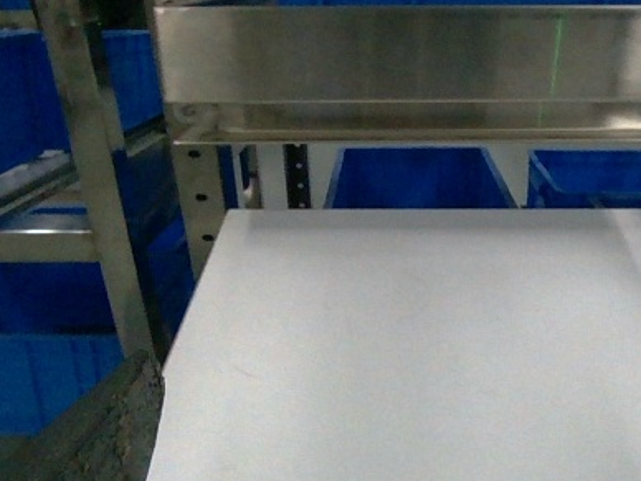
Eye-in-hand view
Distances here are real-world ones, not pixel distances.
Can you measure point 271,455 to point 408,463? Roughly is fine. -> Around 7 cm.
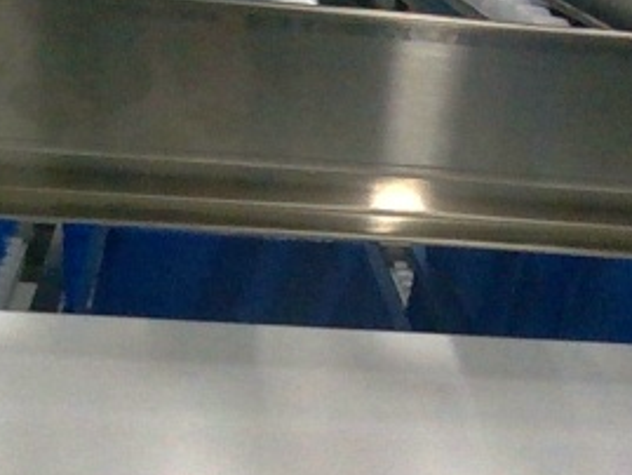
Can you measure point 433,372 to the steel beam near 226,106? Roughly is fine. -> Around 18 cm.
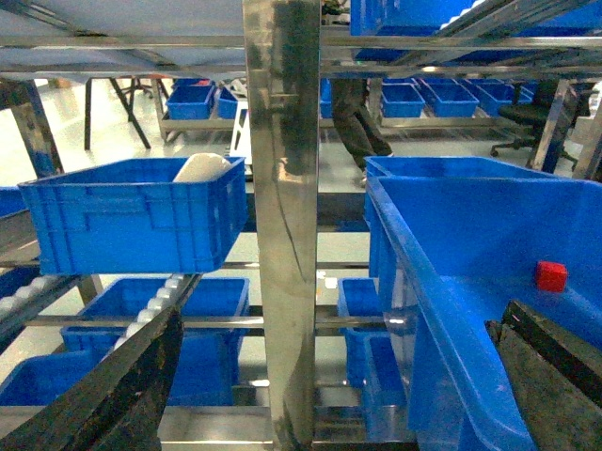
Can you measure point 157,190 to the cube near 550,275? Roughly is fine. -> Around 64 cm.
